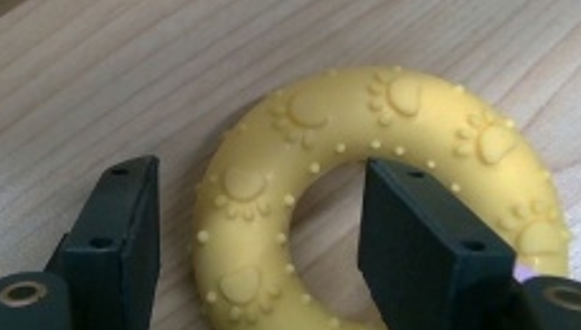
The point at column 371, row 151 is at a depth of 109 millimeters.
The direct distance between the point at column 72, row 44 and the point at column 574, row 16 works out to 116 millimeters.
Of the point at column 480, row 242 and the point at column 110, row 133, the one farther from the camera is the point at column 110, row 133.
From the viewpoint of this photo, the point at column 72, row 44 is 125 millimeters away.
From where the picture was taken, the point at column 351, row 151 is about 109 millimeters away.
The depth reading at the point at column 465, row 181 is 108 millimeters.
